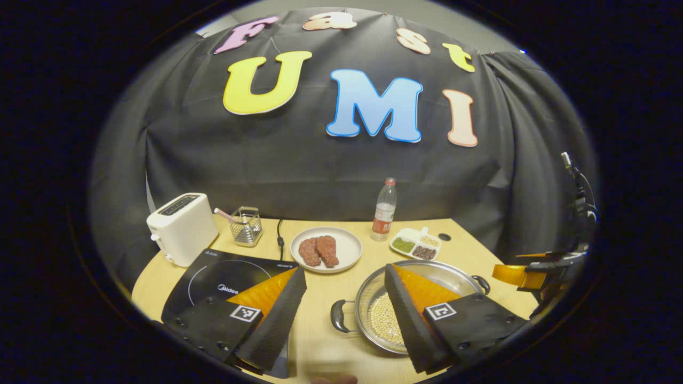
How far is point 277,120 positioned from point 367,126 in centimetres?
33.0

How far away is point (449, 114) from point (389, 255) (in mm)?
694

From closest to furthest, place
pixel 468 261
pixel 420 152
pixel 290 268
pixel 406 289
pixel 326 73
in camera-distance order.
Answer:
pixel 406 289 < pixel 290 268 < pixel 468 261 < pixel 326 73 < pixel 420 152

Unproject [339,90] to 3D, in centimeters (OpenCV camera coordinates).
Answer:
(-0.7, -42.5, 50.9)

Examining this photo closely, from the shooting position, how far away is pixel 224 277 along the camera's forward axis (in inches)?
11.24

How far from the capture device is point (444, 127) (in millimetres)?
569

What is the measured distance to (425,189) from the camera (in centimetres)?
66.6

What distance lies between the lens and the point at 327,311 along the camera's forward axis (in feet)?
0.982

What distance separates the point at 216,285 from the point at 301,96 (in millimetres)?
692

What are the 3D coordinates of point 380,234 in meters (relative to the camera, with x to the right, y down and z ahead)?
(0.140, 0.164, 0.576)

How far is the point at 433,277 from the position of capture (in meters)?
0.341

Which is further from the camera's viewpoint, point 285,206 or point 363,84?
point 285,206

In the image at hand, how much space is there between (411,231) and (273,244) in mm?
515

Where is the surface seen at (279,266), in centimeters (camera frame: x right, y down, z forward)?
(-15.2, 20.2, 36.7)

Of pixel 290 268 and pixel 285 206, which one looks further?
pixel 285 206

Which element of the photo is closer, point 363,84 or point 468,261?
point 468,261

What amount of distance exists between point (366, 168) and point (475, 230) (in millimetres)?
811

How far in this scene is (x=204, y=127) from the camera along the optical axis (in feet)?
1.572

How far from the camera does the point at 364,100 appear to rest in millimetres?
530

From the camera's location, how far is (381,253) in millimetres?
518

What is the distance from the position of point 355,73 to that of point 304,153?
40.5 centimetres

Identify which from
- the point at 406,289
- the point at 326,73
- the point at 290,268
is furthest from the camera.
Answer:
the point at 326,73

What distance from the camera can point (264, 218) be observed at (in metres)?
0.690
